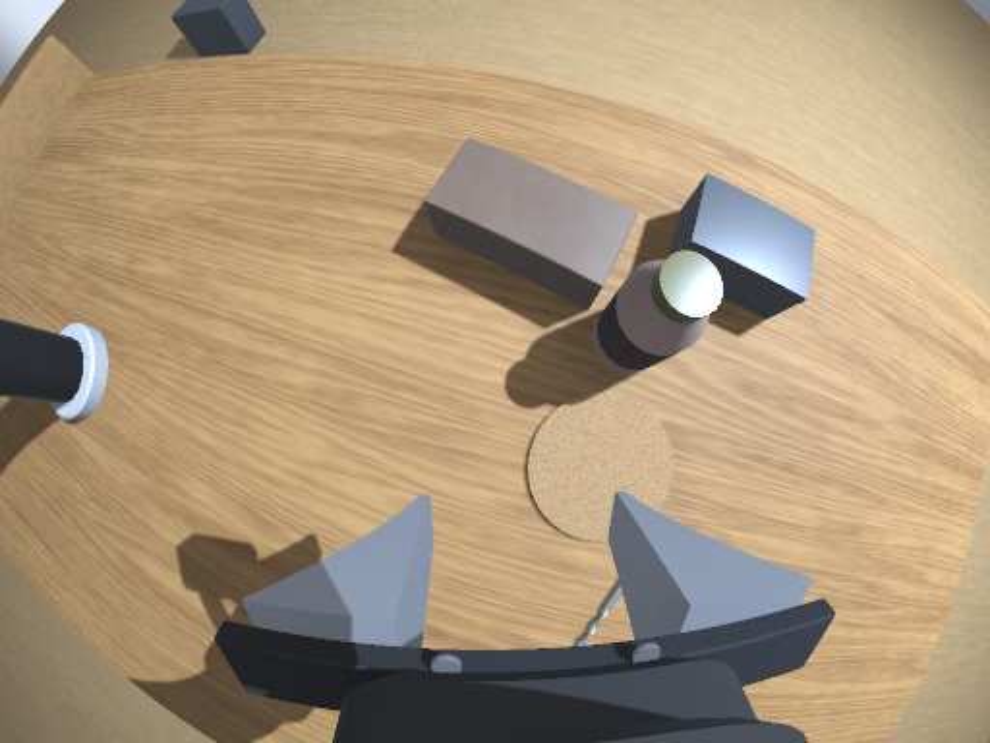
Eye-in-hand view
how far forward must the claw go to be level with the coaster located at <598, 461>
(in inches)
Approx. 5.3 in.
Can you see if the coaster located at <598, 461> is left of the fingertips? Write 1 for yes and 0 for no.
0
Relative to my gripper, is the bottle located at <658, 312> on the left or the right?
Right.
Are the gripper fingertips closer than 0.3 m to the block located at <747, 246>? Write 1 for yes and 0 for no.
1
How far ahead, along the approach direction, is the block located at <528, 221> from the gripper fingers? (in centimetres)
Approx. 15.4 cm.
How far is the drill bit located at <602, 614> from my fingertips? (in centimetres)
Approx. 18.5 cm.
